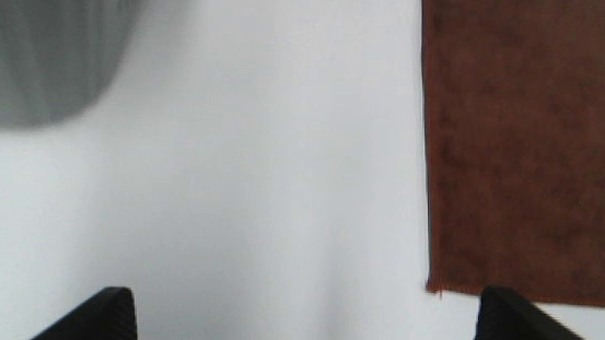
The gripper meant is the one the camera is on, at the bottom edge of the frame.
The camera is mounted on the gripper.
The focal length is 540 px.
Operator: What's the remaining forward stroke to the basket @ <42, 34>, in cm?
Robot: 6.3 centimeters or so.
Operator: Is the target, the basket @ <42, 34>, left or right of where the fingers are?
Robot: Left!
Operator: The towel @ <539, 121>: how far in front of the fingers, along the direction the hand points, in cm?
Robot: About 25.0 centimeters, forward only.
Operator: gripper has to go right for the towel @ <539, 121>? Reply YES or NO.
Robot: YES
